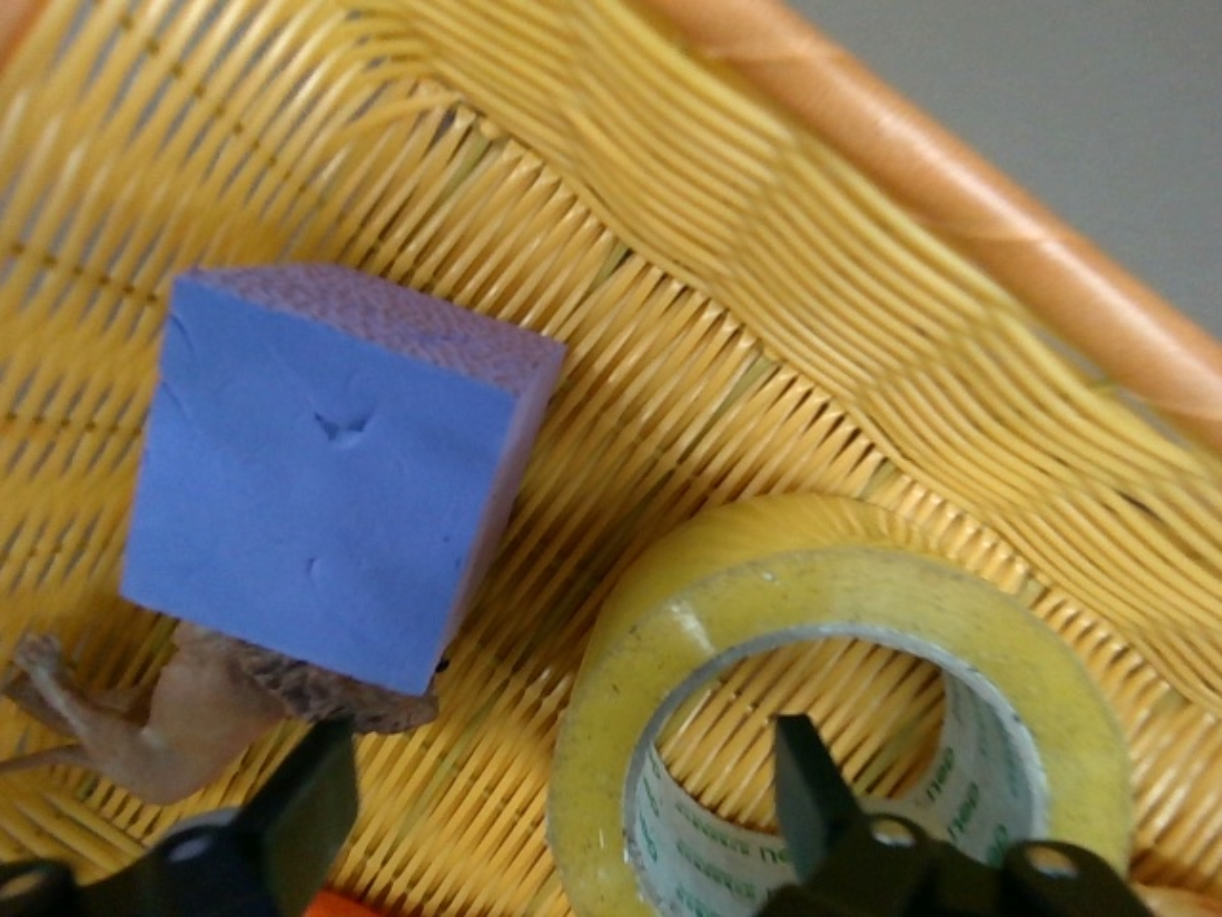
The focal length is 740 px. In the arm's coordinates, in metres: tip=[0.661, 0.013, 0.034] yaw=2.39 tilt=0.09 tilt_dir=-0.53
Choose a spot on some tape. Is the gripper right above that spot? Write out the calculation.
Tape: pixel (841, 631)
Going straight down, the gripper lands at: (566, 730)
Gap right in the image ≈ 0.053 m
Gap up in the image ≈ 0.034 m
Image right, in the arm's axes = (cos(yaw), sin(yaw)) = (cos(2.39), sin(2.39)) = (-0.731, 0.683)
Image up, in the arm's axes = (-sin(yaw), cos(yaw)) = (-0.683, -0.731)
Move = gap right × image right + gap up × image up = 0.053 × (-0.731, 0.683) + 0.034 × (-0.683, -0.731) = (-0.062, 0.011) m
New position = tip + move = (0.661, 0.013) + (-0.062, 0.011) = (0.599, 0.024) m
Length of the move = √((-0.062)² + 0.011²) = 0.063 m
Lined up (within 0.02 m)? 0.063 ≥ 0.02, so no
